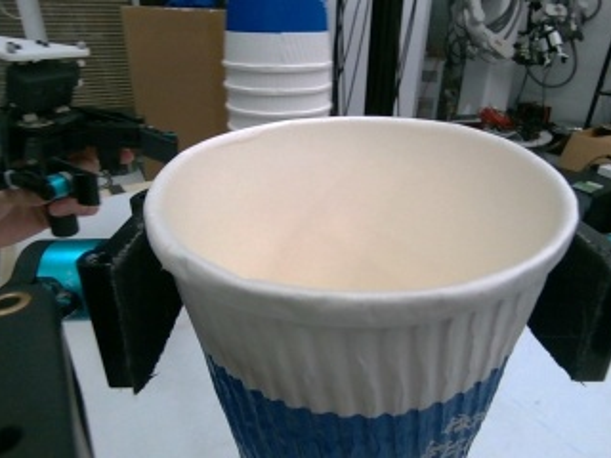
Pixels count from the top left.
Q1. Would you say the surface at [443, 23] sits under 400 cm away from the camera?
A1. yes

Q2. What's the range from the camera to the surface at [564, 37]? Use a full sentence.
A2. The distance between the lens and the surface at [564, 37] is 277.7 cm.

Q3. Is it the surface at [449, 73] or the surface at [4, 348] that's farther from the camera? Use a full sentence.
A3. Measured from the camera, the farther of the surface at [449, 73] and the surface at [4, 348] is the surface at [449, 73].

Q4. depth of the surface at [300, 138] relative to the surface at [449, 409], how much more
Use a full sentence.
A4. Taking the surface at [449, 409] as the reference, the surface at [300, 138] is farther away by 4.1 cm.

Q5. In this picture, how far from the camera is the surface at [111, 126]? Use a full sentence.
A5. From the viewpoint of this photo, the surface at [111, 126] is 33.7 cm away.

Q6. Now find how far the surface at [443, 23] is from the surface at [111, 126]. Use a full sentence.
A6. The 3D distance between the surface at [111, 126] and the surface at [443, 23] comes to 328.9 cm.

